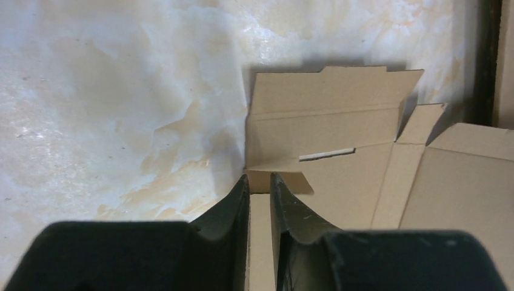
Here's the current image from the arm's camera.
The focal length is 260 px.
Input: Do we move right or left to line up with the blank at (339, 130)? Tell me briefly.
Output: Right, I think.
